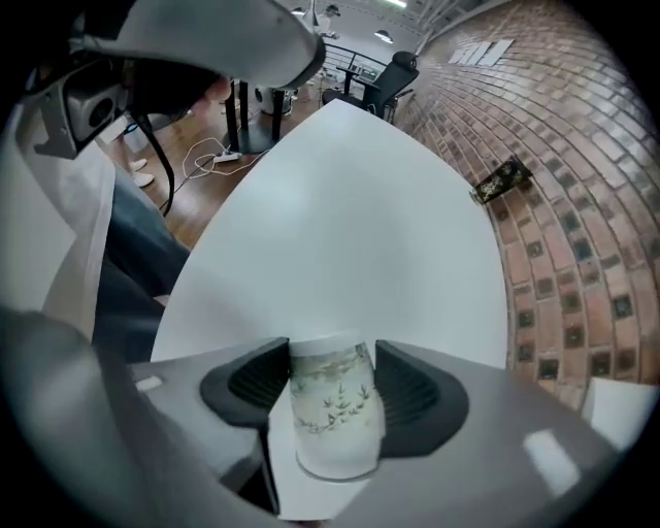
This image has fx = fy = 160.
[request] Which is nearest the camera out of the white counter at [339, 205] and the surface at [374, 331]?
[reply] The surface at [374, 331].
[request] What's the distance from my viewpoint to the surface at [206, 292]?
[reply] 118 millimetres.
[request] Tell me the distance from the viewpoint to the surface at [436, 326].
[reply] 178 millimetres.
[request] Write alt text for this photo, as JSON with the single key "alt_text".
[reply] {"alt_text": "Fisheye view of a gripper holding a white cup with a printed pattern at a white table, beside a brick wall."}
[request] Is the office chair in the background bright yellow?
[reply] No, it's black.
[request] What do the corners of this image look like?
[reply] The corners are black, as the wide-angle lens gives a rounded view.
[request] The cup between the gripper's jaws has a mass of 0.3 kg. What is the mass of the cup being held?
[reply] 0.3 kg
